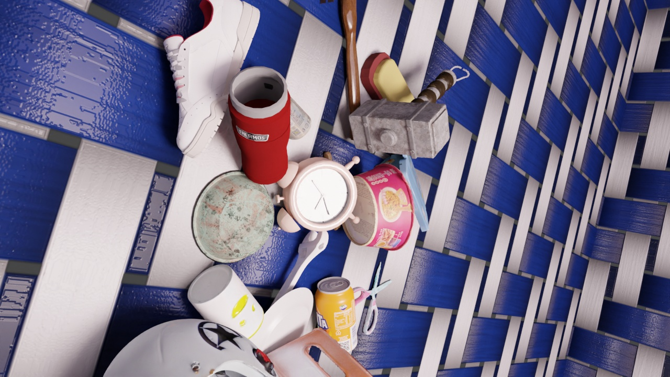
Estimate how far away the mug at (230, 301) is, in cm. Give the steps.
Opposite edges: (200, 273), (252, 335)
Actual span across the view: about 13.1 cm
Apparent span = sqrt((252 - 200)^2 + (335 - 273)^2) = 81 px
Focal length: about 480 px
Depth = focal length * actual span / apparent span = 480 * 13.1 / 81 = 77.6 cm
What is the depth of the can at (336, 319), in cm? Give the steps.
Opposite edges: (343, 277), (346, 351)
Actual span across the view: about 15.0 cm
Apparent span = sqrt((346 - 343)^2 + (351 - 277)^2) = 74 px
Depth = focal length * actual span / apparent span = 480 * 15.0 / 74 = 97.3 cm
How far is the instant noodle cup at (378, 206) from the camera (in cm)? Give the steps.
Opposite edges: (382, 163), (382, 249)
Actual span across the view: about 17.0 cm
Apparent span = 249 - 163 = 86 px
Depth = focal length * actual span / apparent span = 480 * 17.0 / 86 = 94.9 cm
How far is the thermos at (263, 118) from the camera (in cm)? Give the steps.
Opposite edges: (258, 66), (258, 184)
Actual span across the view: about 17.6 cm
Apparent span = 184 - 66 = 118 px
Depth = focal length * actual span / apparent span = 480 * 17.6 / 118 = 71.6 cm
